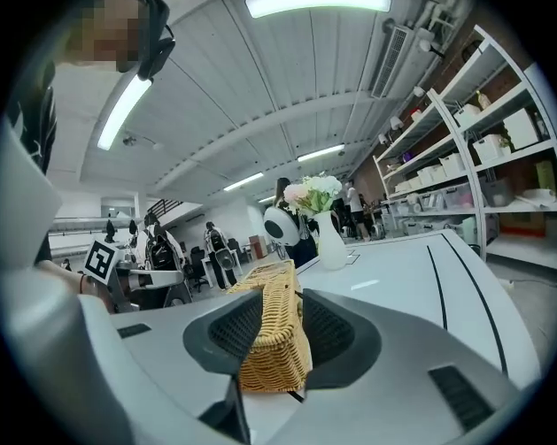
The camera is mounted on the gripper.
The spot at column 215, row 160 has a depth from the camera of 287 cm.
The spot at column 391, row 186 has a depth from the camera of 251 cm.
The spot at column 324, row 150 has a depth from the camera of 293 cm.
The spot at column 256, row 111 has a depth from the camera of 184 cm.
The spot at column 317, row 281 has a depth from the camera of 39 cm.
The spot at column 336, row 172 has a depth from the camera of 499 cm.
